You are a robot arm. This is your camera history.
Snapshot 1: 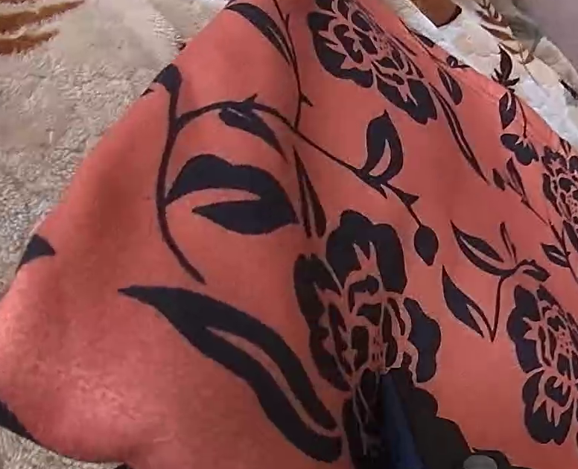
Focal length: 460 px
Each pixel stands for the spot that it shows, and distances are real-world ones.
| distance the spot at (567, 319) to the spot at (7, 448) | 8in. |
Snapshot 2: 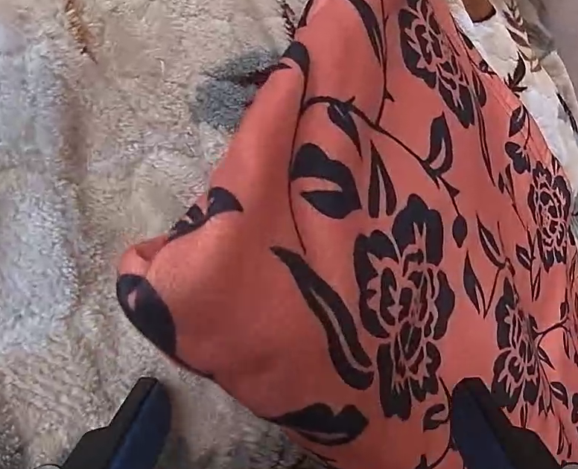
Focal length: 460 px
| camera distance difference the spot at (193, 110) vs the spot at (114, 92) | 1in. |
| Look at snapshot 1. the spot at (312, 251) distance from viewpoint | 4in. |
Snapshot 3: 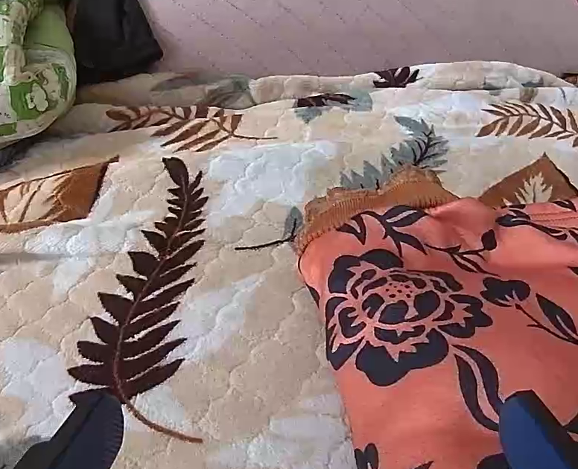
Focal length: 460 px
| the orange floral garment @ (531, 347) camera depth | 6in. |
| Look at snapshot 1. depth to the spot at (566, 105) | 17in. |
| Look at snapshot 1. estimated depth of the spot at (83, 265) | 3in. |
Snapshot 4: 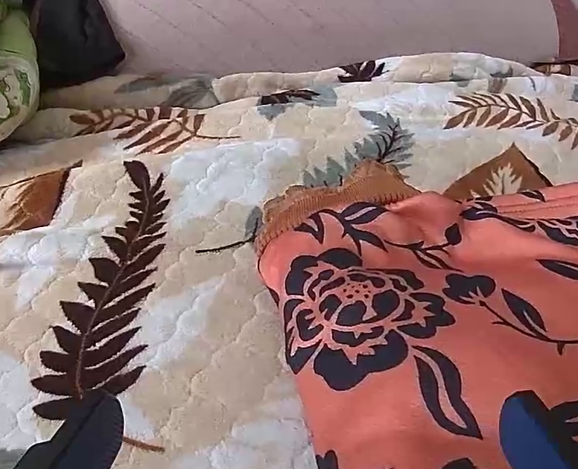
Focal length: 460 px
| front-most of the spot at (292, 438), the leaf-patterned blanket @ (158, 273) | The spot at (292, 438). |
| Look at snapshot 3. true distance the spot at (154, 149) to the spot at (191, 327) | 9in. |
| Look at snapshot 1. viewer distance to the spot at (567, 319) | 7in. |
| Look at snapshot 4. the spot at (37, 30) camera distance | 17in. |
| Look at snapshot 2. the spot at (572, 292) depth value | 12in. |
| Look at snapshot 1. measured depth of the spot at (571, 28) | 18in. |
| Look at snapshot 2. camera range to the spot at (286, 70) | 5in. |
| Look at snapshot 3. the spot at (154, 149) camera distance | 16in. |
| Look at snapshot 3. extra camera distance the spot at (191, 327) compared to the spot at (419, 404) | 4in. |
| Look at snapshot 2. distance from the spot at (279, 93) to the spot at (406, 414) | 4in. |
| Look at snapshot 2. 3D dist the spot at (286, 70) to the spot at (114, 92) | 2in. |
